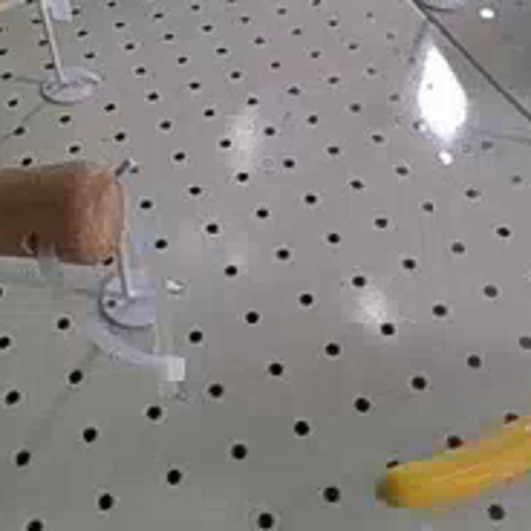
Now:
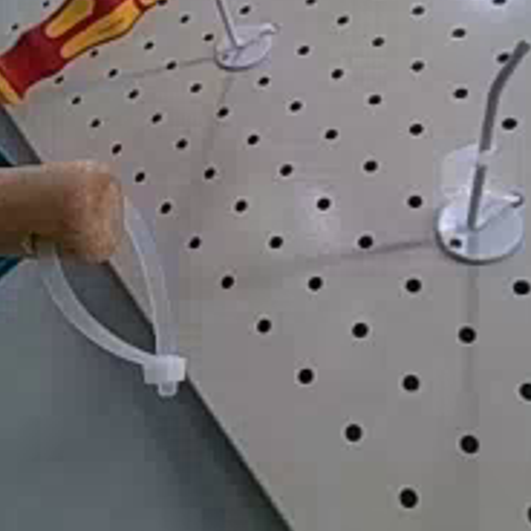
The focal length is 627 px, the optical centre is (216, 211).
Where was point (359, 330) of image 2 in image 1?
[3, 342]
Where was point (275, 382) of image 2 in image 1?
out of view
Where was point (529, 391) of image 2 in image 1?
[90, 434]
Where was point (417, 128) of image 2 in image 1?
[148, 204]
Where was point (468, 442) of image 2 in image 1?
[24, 457]
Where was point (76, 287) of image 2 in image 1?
out of view
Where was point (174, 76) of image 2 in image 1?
[3, 85]
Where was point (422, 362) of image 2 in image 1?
[31, 384]
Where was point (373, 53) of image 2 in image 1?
[156, 132]
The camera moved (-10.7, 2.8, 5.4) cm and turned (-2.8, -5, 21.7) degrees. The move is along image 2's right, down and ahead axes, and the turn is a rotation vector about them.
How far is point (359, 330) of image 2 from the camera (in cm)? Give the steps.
Match in image 1: (3, 342)
Lens distortion: small
Without the rotation = (3, 342) rotated by (2.8, 5, -21.7) degrees = (118, 365)
Disparity in x = 118 - 359 = -241 px
Pixels from centre = 118 - 216 = -98 px
Depth = (focal length · move right - pixels from centre · move ahead) / disparity = (627 · (-10.7) - (-98) · 5.4) / (-241) = (-6708.9 - (-529.2)) / (-241) = -6179.7 / (-241) = 25.6 cm
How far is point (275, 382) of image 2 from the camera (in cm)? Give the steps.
Match in image 1: out of view, so can't triangulate
Depth by eye ≈ 25.6 cm
